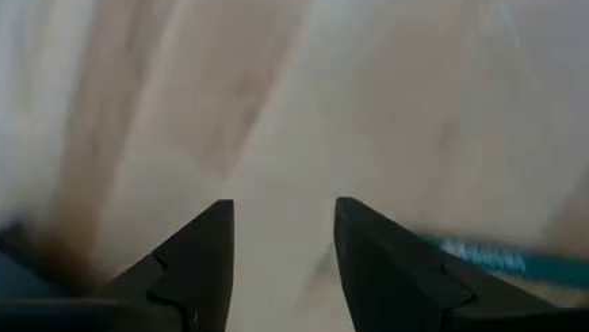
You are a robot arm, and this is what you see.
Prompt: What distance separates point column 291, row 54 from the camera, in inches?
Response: Point column 291, row 54 sits about 5.6 inches away.

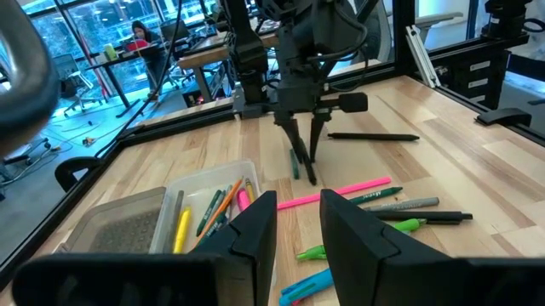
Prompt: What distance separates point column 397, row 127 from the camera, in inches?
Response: Point column 397, row 127 sits about 18.3 inches away.

